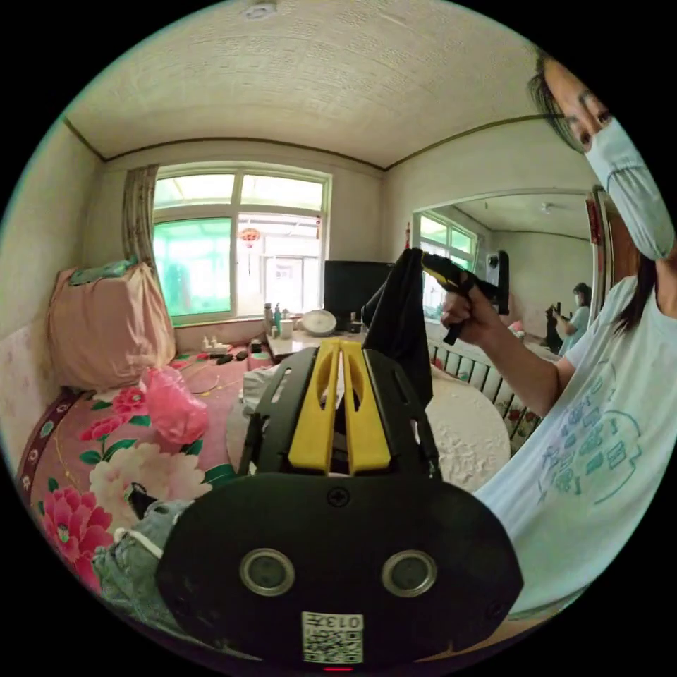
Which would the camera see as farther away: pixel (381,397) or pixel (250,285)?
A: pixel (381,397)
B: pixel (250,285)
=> B: pixel (250,285)
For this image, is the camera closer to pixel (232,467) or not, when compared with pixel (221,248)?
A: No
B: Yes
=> B: Yes
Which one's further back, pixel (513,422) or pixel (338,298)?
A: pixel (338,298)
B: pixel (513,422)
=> A: pixel (338,298)
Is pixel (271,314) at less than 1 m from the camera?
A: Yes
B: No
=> B: No
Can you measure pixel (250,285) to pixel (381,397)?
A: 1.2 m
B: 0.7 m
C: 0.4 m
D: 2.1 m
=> D: 2.1 m
